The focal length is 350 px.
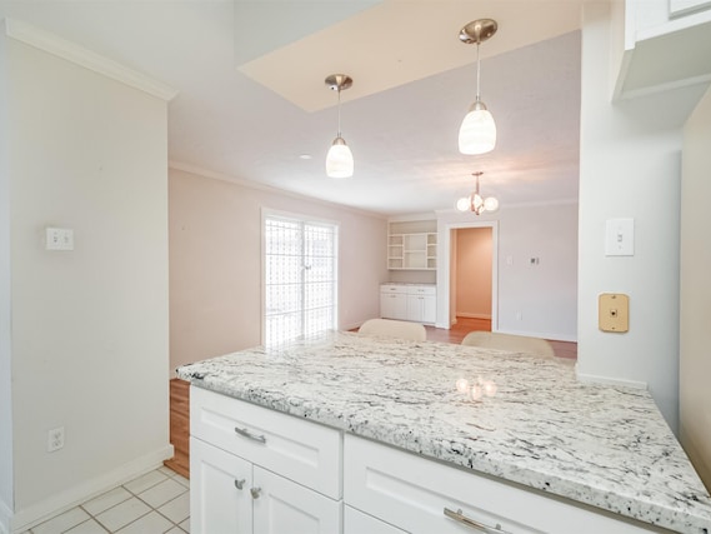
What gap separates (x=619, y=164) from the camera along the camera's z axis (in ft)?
3.64

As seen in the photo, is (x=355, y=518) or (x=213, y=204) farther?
(x=213, y=204)

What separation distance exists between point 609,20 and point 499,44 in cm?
33

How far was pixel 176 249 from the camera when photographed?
3657 mm

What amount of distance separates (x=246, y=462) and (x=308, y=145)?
262 centimetres

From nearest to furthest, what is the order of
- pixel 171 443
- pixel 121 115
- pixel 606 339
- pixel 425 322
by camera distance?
pixel 606 339 → pixel 121 115 → pixel 171 443 → pixel 425 322

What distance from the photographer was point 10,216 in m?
1.50

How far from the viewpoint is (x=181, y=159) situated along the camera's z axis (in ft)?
11.6

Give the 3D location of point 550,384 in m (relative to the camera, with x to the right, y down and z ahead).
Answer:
(0.60, 0.36, 1.10)

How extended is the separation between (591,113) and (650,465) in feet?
3.32

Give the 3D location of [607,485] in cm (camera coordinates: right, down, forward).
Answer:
(42, 37, 60)

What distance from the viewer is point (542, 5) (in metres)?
1.13

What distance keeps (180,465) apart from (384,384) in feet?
5.79

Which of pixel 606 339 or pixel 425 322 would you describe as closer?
pixel 606 339

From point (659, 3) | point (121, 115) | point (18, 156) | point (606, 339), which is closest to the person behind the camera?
point (659, 3)

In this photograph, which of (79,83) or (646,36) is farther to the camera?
(79,83)

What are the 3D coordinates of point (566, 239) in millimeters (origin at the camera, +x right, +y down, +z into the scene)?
(3402, -444, 5749)

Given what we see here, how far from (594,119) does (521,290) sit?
5499 millimetres

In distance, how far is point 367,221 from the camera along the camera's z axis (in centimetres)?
710

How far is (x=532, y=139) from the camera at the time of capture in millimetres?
2974

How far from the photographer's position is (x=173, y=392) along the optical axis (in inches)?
130

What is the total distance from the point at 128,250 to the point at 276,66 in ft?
4.32

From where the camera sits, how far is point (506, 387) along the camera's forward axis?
1.07 meters
